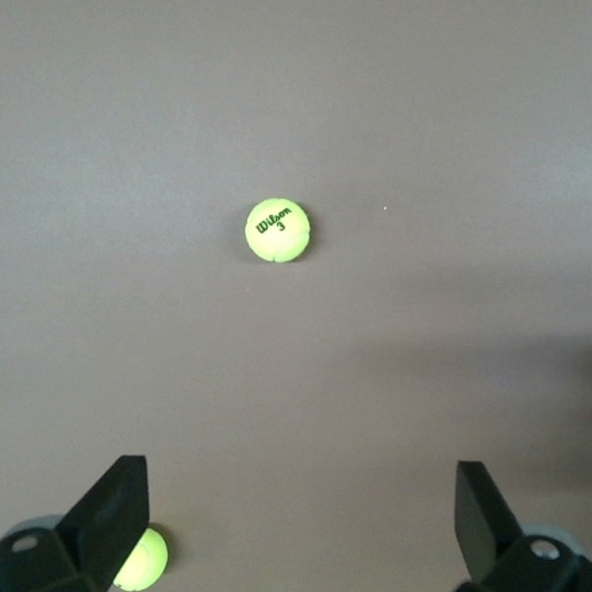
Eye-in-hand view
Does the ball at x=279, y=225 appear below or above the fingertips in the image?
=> above
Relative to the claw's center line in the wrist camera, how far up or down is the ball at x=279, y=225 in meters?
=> up by 0.098 metres
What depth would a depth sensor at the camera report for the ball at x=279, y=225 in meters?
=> 0.542 metres
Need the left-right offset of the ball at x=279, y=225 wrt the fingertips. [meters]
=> left by 0.048 metres
